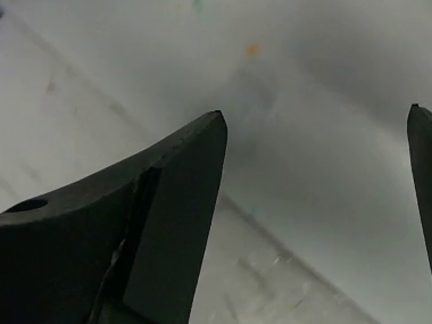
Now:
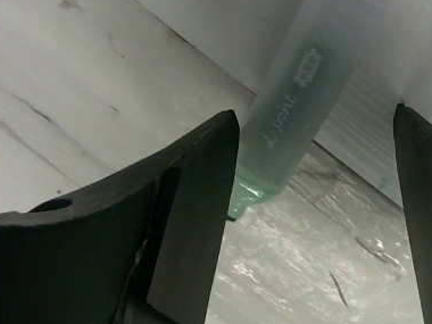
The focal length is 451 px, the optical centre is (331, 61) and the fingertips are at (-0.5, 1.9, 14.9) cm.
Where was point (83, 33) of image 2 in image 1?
[59, 108]
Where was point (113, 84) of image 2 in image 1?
[75, 144]
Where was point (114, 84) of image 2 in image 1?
[76, 144]
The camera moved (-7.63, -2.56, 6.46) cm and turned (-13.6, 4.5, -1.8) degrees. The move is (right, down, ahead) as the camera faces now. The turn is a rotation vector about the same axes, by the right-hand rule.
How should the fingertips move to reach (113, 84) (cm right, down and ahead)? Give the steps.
In image 1: (75, 144)
Lens distortion: small
Corrected for the turn = (75, 144) rotated by (13.6, -4.5, 1.8) degrees = (29, 28)
Disparity in x = 29 − 113 = -84 px
Pixels from centre = 29 − 331 = -302 px
Depth = (focal length × move right − pixels from centre × move ahead) ÷ disparity = (451 × (-7.63) − (-302) × 6.46) ÷ (-84) = (-3441.13 − (-1950.92)) ÷ (-84) = -1490.21 ÷ (-84) = 17.7 cm
Right of the camera = (x − centre x) × depth ÷ focal length = (113 − 331) × 17.7 ÷ 451 = -8.6 cm
Down from the camera = (y − centre y) × depth ÷ focal length = (84 − 61) × 17.7 ÷ 451 = 0.9 cm
From the fingertips = (right, down, depth) − fingertips = (-8.6, 0.9, 17.7) − (-0.5, 1.9, 14.9) = (-8.1, -1.0, 2.8) cm
Would the fingertips close on that exact spot? no
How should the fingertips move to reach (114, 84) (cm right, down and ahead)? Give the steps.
In image 1: (76, 144)
Lens distortion: small
Corrected for the turn = (76, 144) rotated by (13.6, -4.5, 1.8) degrees = (30, 28)
Disparity in x = 30 − 114 = -84 px
Pixels from centre = 30 − 331 = -301 px
Depth = (focal length × move right − pixels from centre × move ahead) ÷ disparity = (451 × (-7.63) − (-301) × 6.46) ÷ (-84) = (-3441.13 − (-1944.46)) ÷ (-84) = -1496.67 ÷ (-84) = 17.8 cm
Right of the camera = (x − centre x) × depth ÷ focal length = (114 − 331) × 17.8 ÷ 451 = -8.6 cm
Down from the camera = (y − centre y) × depth ÷ focal length = (84 − 61) × 17.8 ÷ 451 = 0.9 cm
From the fingertips = (right, down, depth) − fingertips = (-8.6, 0.9, 17.8) − (-0.5, 1.9, 14.9) = (-8.1, -1.0, 2.9) cm
Would the fingertips close on that exact spot? no
